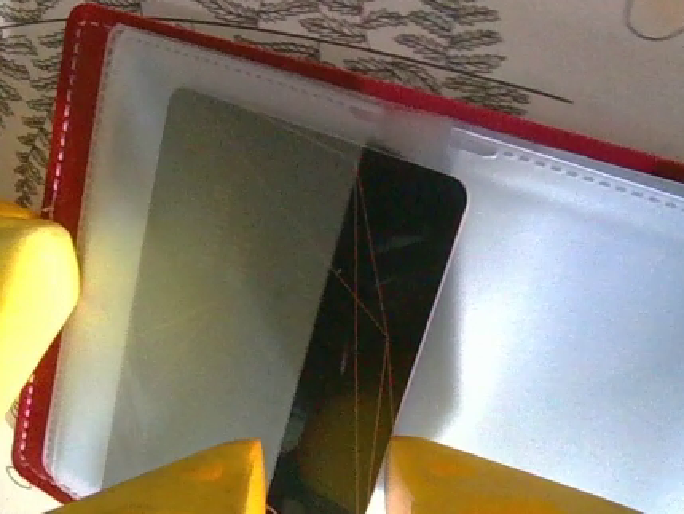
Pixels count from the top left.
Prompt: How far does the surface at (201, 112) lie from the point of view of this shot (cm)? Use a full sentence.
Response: The surface at (201, 112) has a depth from the camera of 10.8 centimeters.

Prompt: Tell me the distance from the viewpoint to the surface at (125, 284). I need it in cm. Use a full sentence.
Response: The camera sees the surface at (125, 284) at a depth of 12.0 centimeters.

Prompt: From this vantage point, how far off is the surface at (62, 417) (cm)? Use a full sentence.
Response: The camera is separated from the surface at (62, 417) by 13.3 centimeters.

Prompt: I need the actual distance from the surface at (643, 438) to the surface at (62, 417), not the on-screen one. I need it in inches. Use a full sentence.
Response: The segment joining the surface at (643, 438) and the surface at (62, 417) has a length of 4.4 inches.

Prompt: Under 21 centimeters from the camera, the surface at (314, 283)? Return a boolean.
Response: True

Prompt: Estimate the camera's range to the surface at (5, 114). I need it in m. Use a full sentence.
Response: The depth of the surface at (5, 114) is 0.129 meters.

